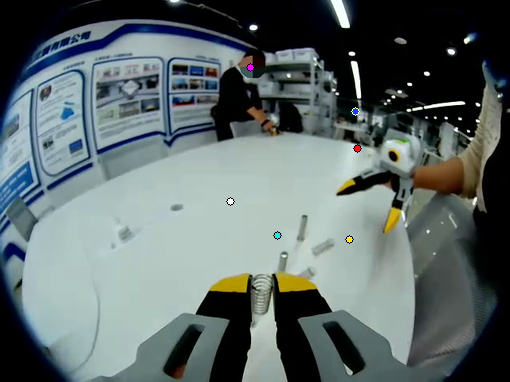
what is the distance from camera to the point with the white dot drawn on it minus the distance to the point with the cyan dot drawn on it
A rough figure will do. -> approx. 5 in
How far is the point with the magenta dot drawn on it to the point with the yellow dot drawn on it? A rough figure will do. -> approx. 59 in
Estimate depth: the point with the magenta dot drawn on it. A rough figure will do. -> approx. 46 in
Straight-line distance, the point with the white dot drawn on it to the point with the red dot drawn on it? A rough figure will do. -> approx. 51 in
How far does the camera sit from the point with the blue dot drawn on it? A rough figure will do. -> approx. 180 in
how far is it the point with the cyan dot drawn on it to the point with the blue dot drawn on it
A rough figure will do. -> approx. 241 in
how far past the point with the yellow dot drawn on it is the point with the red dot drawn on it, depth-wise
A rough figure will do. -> approx. 37 in
